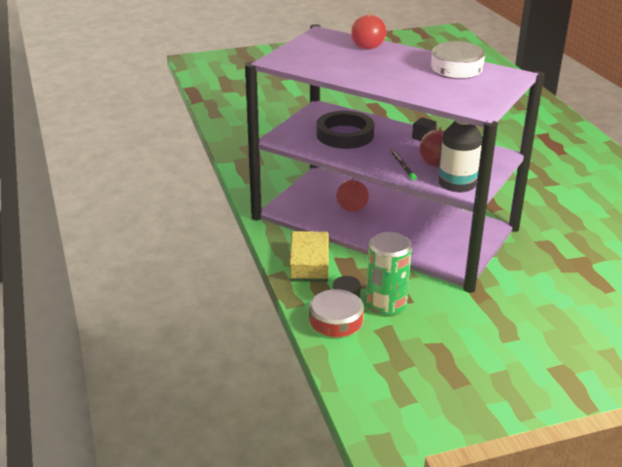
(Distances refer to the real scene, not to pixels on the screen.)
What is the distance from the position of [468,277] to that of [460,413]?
0.921 feet

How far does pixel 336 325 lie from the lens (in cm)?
130.7

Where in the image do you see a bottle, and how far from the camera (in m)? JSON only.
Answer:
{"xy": [460, 157], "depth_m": 1.348}

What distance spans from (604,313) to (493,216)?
0.316 meters

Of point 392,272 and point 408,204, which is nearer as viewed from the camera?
point 392,272

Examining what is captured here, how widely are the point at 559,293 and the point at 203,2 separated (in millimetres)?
4226

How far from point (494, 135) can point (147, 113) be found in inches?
113.94

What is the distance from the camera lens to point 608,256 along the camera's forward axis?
4.953 feet

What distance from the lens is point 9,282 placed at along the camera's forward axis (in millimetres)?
889

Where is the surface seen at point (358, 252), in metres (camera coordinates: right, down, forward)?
(0.083, 0.033, 1.518)

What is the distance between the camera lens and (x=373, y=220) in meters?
1.587

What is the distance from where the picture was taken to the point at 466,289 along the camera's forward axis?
4.656 ft

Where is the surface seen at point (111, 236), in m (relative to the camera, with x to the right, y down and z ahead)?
(-0.719, 0.012, 3.093)

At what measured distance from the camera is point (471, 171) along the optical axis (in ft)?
4.484

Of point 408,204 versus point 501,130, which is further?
point 501,130

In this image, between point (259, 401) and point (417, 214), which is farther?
point (259, 401)

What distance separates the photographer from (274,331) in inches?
104.66

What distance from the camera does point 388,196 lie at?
1659 mm
